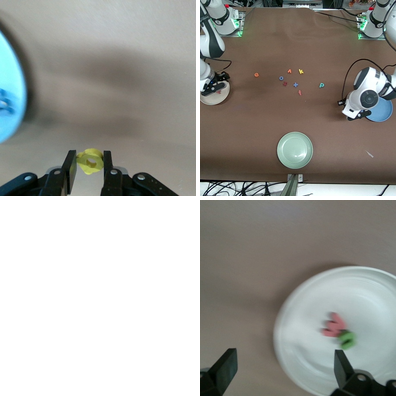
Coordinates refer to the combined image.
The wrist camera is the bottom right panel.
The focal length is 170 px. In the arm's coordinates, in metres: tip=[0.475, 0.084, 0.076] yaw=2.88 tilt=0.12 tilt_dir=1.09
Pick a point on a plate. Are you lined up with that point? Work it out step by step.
Plate: at (383, 301)
Where the gripper would land: (291, 323)
Offset right in the picture ≈ 0.125 m
Offset up in the picture ≈ 0.031 m
Picture right, in the arm's axes = (cos(yaw), sin(yaw)) = (cos(2.88), sin(2.88)) = (-0.966, 0.259)
Picture up, in the arm's axes = (-sin(yaw), cos(yaw)) = (-0.259, -0.966)
Move = offset right × picture right + offset up × picture up = 0.125 × (-0.966, 0.259) + 0.031 × (-0.259, -0.966) = (-0.129, 0.002) m
Target = tip + move = (0.475, 0.084) + (-0.129, 0.002) = (0.346, 0.086) m
Distance to move = √((-0.129)² + 0.002²) = 0.129 m
Lined up (within 0.02 m)? 0.129 ≥ 0.02, so no
